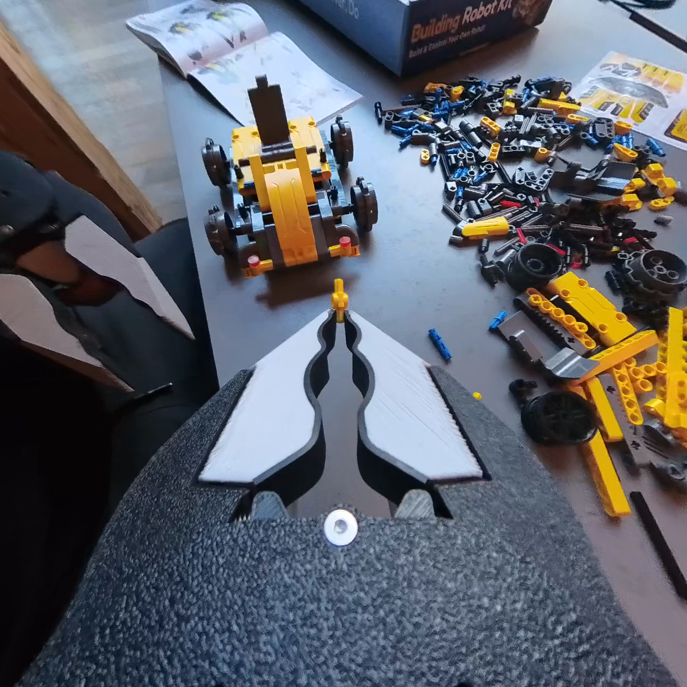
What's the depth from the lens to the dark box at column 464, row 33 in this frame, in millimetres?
319 millimetres
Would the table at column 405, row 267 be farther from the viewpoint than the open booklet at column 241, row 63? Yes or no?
No
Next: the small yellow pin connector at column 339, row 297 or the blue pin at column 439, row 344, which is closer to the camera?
The small yellow pin connector
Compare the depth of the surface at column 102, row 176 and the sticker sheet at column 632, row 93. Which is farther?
The surface at column 102, row 176
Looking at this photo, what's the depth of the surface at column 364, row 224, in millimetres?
226 millimetres
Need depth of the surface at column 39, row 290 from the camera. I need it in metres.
0.175 metres
